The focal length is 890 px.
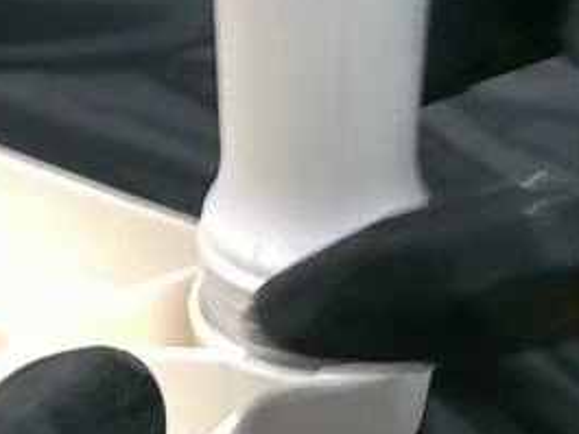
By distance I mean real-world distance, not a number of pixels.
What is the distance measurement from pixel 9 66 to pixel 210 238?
0.195 m

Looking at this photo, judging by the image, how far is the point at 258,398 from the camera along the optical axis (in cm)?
16.5

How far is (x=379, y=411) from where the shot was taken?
0.576 ft

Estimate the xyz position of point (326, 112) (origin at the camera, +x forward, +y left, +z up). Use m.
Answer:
(0.151, -0.006, 0.017)

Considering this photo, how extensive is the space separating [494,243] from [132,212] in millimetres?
102

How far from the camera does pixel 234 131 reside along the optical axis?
6.39 inches

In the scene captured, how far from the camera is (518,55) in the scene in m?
0.182

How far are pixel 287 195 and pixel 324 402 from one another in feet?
0.132

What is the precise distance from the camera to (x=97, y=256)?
0.212 meters

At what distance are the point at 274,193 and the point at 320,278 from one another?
25 millimetres

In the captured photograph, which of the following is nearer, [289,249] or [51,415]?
[51,415]

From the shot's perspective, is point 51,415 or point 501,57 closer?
point 51,415

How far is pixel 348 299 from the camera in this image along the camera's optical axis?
136 mm

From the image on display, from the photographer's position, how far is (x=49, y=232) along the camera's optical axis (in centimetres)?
21.8

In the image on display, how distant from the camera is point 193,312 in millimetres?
179

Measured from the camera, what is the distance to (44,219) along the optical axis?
0.218 m

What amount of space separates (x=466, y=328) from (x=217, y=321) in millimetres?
61

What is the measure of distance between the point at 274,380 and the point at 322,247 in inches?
1.03

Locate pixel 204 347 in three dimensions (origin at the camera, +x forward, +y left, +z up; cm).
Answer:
(17.3, 1.6, -2.6)

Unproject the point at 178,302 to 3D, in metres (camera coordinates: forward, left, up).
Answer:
(0.182, 0.022, -0.017)
